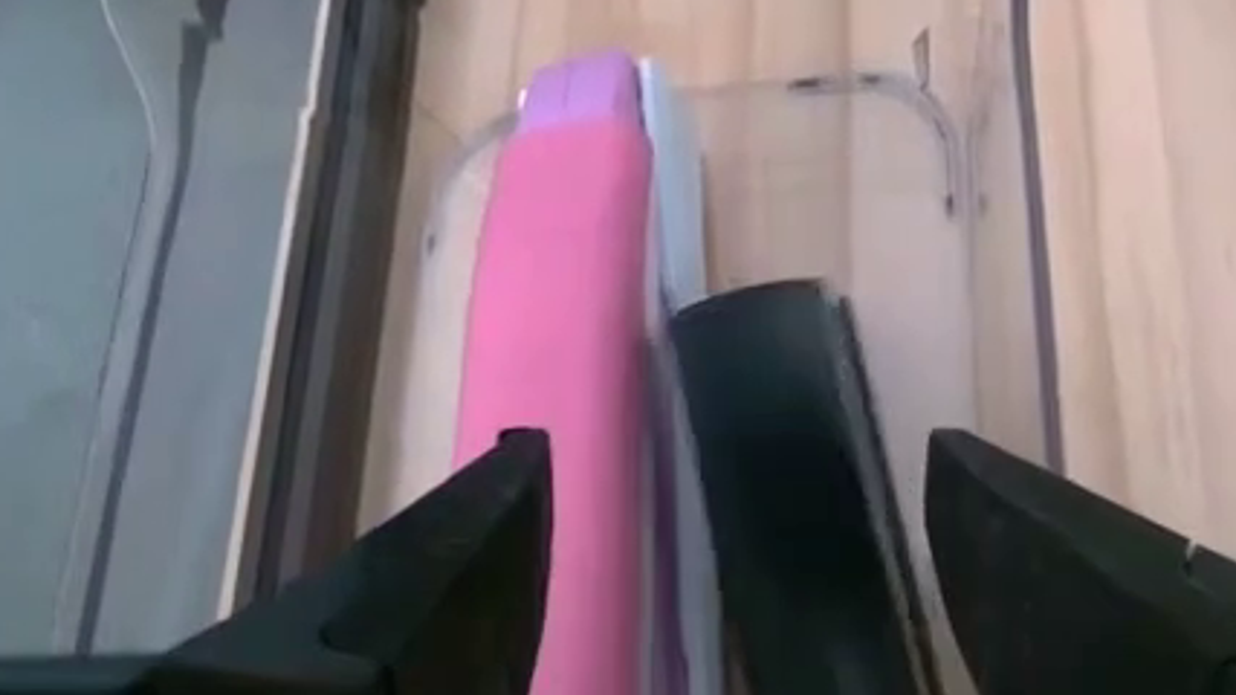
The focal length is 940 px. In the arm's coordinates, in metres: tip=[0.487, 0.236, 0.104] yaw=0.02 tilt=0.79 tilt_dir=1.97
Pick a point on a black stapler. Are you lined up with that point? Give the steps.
Black stapler: at (785, 508)
Where the gripper would land if lowered straight down: (832, 535)
Gap right in the image ≈ -0.008 m
Gap up in the image ≈ 0.005 m
Image right, in the arm's axes = (cos(yaw), sin(yaw)) = (cos(0.02), sin(0.02)) = (1.000, 0.020)
Image up, in the arm's axes = (-sin(yaw), cos(yaw)) = (-0.020, 1.000)
Move = gap right × image right + gap up × image up = -0.008 × (1.000, 0.020) + 0.005 × (-0.020, 1.000) = (-0.008, 0.005) m
Goal = tip + move = (0.487, 0.236) + (-0.008, 0.005) = (0.479, 0.241) m
Distance to move = √((-0.008)² + 0.005²) = 0.009 m
Lined up (within 0.02 m)? 0.009 < 0.02, so yes
